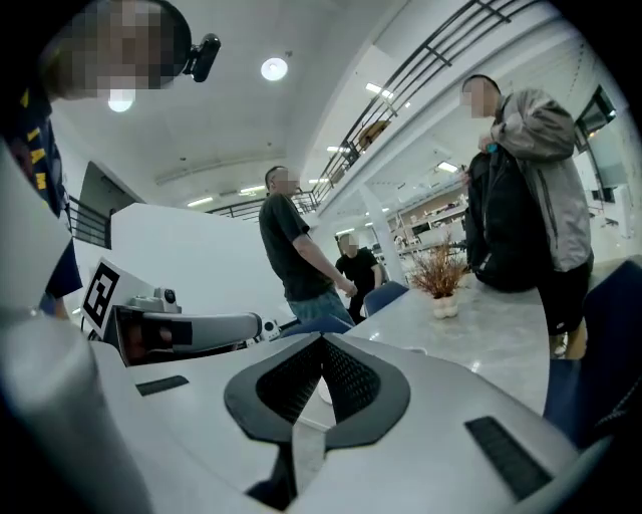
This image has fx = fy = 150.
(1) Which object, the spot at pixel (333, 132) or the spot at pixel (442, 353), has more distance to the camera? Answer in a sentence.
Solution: For the spot at pixel (333, 132) versus the spot at pixel (442, 353), the deeper object is the spot at pixel (333, 132).
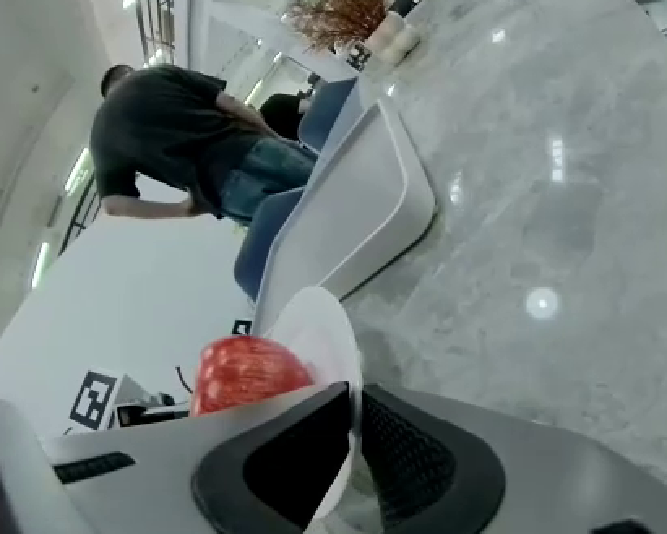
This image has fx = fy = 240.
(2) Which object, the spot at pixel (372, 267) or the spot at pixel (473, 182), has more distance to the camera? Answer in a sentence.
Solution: For the spot at pixel (372, 267) versus the spot at pixel (473, 182), the deeper object is the spot at pixel (372, 267).
